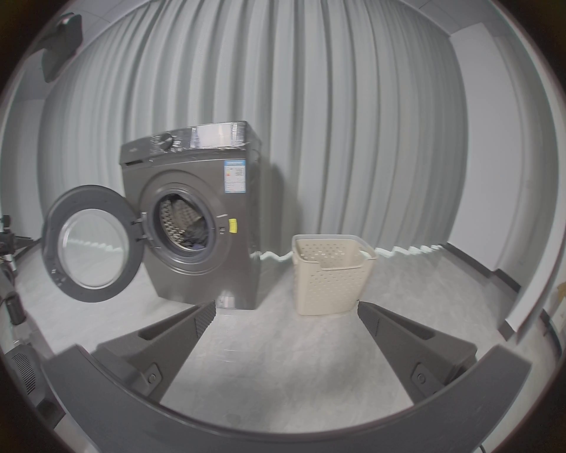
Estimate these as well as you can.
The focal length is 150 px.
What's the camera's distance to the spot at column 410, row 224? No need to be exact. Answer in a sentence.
The photo places the spot at column 410, row 224 at a depth of 119 centimetres.

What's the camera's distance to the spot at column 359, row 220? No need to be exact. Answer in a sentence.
The photo places the spot at column 359, row 220 at a depth of 118 centimetres.

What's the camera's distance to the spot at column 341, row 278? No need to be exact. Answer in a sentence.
The photo places the spot at column 341, row 278 at a depth of 63 centimetres.

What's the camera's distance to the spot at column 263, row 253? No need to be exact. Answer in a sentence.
The photo places the spot at column 263, row 253 at a depth of 122 centimetres.

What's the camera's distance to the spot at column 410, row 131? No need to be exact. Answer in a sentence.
The photo places the spot at column 410, row 131 at a depth of 87 centimetres.

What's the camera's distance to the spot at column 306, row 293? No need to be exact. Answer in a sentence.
The photo places the spot at column 306, row 293 at a depth of 65 centimetres.

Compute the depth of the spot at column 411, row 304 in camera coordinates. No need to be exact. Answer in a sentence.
The spot at column 411, row 304 appears at a camera distance of 72 centimetres.

